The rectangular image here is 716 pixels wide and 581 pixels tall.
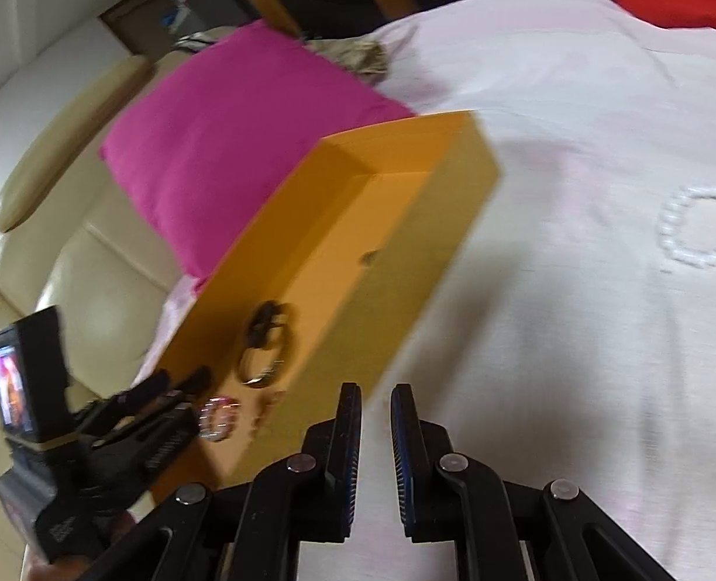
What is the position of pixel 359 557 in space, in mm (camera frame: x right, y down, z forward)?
(0, 149, 160)

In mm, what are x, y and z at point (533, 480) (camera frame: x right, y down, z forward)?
(81, 88, 135)

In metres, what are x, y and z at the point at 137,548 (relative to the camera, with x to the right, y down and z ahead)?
(-0.041, 0.047, 0.044)

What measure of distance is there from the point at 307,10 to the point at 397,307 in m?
0.973

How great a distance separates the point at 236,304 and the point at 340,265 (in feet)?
0.396

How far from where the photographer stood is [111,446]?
0.467 ft

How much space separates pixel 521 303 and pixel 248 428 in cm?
22.1

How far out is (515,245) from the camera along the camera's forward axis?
8.72 inches

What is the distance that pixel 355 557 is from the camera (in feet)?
0.528

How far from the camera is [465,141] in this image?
22.5cm

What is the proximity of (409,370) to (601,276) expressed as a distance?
13.1 cm

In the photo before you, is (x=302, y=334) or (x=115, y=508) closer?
(x=115, y=508)

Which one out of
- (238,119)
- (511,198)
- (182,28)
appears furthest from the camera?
(182,28)

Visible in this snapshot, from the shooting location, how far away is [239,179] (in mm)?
417

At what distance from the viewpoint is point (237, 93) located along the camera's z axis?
426 mm

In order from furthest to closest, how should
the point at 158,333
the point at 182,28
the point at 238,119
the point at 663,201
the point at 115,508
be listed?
1. the point at 182,28
2. the point at 158,333
3. the point at 238,119
4. the point at 663,201
5. the point at 115,508

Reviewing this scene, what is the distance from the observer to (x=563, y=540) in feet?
0.150

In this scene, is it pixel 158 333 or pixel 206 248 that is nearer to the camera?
pixel 206 248

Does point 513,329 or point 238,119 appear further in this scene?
point 238,119

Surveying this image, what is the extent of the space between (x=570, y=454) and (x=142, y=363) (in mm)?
579

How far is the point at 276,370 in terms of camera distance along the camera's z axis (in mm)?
280

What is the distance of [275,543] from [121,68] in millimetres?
935

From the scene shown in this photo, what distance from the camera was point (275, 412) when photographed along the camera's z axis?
17.5cm
